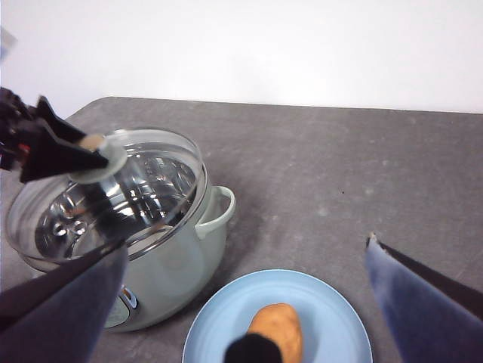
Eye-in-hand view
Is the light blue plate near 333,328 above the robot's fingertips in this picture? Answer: no
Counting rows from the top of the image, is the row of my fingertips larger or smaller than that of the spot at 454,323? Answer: smaller
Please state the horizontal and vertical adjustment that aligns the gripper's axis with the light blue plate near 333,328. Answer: 98 mm to the right and 227 mm down
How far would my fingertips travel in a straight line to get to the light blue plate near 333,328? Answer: ~310 mm
